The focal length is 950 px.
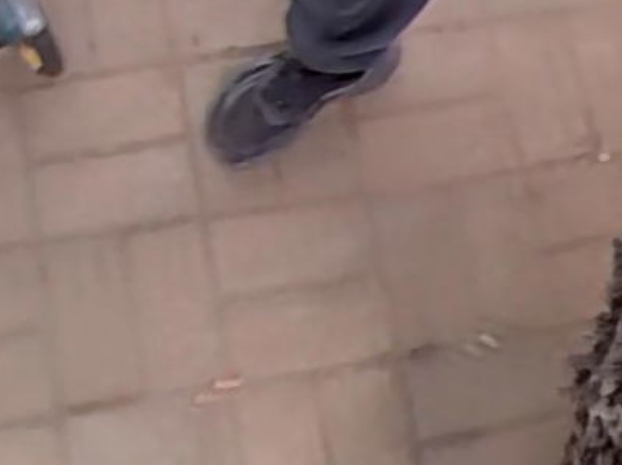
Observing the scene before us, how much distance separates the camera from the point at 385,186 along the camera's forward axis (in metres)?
1.132

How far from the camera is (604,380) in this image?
69.1 cm

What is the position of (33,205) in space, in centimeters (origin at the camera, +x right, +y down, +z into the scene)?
(-31.3, -3.1, 105.0)

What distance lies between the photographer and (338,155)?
1.125 m

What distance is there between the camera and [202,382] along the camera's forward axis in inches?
41.99

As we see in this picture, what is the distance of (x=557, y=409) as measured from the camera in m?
1.127

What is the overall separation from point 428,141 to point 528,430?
1.164ft

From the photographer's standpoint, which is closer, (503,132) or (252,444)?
(252,444)

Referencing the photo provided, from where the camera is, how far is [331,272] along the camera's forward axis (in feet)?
3.577

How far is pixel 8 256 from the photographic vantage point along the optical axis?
3.355 feet

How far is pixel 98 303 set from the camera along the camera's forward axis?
105.2 cm

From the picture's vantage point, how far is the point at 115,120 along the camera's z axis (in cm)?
109.8

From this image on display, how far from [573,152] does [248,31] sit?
0.425 m

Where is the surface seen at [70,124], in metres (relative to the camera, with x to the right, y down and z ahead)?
(-0.279, -0.125, 1.085)

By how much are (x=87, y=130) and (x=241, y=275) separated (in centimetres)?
24.8

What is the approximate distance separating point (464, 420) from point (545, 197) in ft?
0.947

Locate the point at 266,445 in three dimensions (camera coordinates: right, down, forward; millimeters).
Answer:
(-50, 234, 1041)

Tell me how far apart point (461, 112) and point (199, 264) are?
0.369m

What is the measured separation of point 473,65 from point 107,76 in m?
0.446

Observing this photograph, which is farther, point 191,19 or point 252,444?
point 191,19
